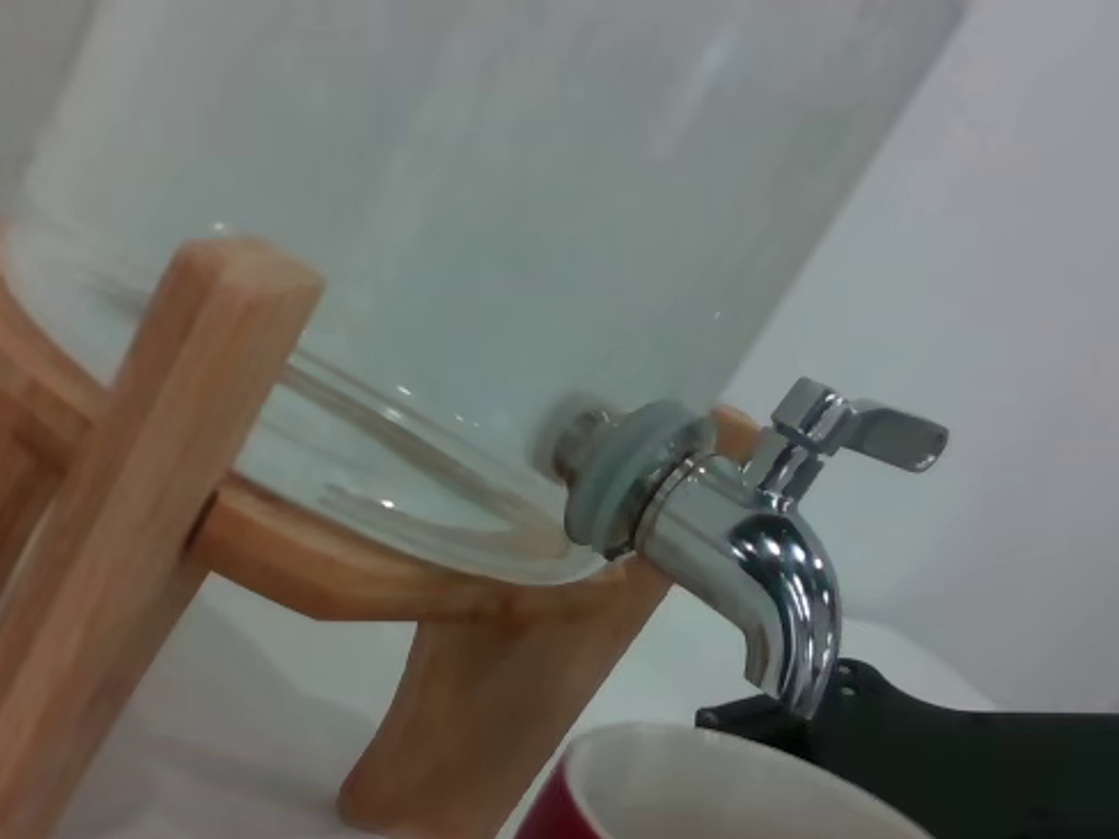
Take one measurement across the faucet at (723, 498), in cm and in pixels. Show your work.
Physical size ≈ 4.9 cm
Endpoints: (571, 424), (824, 548)
Size in pixels = √((824 - 571)² + (548 - 424)²) = 282 px
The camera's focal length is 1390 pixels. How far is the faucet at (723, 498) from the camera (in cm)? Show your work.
Depth = focal length × physical size / size in pixels = 1390 × 4.9 / 282 = 24.2 cm
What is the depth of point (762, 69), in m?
0.225
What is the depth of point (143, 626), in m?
0.229
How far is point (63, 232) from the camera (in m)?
0.269
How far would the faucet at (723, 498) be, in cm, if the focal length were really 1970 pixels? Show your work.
Depth = focal length × physical size / size in pixels = 1970 × 4.9 / 282 = 34.2 cm
